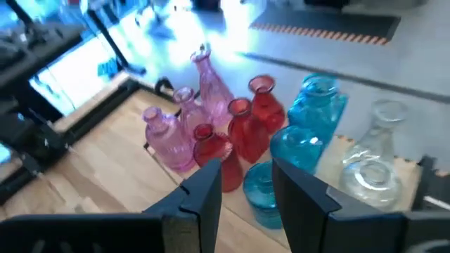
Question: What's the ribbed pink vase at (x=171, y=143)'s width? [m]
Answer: 0.055

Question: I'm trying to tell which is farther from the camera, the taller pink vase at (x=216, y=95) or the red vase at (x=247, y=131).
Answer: taller pink vase

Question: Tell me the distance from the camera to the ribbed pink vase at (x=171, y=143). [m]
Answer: 0.358

